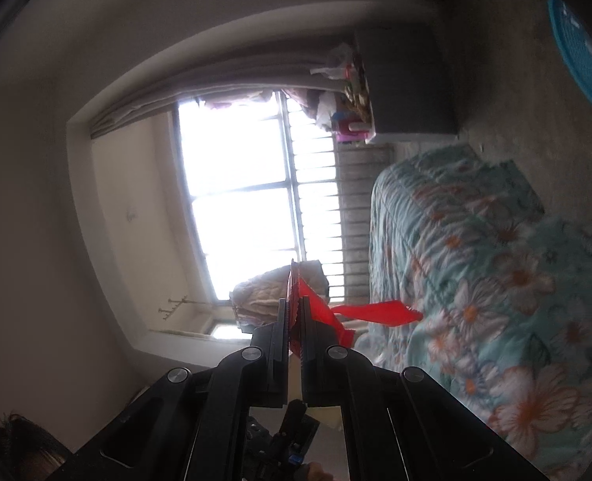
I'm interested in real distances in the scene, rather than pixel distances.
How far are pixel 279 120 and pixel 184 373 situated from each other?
2572 millimetres

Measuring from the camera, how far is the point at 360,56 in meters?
0.838

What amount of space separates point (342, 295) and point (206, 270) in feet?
6.023

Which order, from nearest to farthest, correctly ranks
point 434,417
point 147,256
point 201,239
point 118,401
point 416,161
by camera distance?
point 434,417 < point 416,161 < point 118,401 < point 147,256 < point 201,239

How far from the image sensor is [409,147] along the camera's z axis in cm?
162.9

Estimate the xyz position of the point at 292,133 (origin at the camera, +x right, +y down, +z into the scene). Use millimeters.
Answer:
(-35, -1084, 2288)

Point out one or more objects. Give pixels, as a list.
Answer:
- teal basket (581, 48)
- red plastic bag (374, 312)

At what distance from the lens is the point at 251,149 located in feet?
8.284

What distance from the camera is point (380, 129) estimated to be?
0.925 meters

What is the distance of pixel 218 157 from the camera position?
8.597 feet

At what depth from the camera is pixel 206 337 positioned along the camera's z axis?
6.221 feet

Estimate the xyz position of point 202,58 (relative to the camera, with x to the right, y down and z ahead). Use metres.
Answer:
(-0.567, -1.105, 1.072)

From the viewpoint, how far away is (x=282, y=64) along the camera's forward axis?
1.116m

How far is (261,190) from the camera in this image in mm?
2659

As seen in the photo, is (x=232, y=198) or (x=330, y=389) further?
(x=232, y=198)

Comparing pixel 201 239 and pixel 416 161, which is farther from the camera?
pixel 201 239

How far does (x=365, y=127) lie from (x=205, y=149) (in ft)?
7.187

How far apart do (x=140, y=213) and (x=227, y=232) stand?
1104 mm
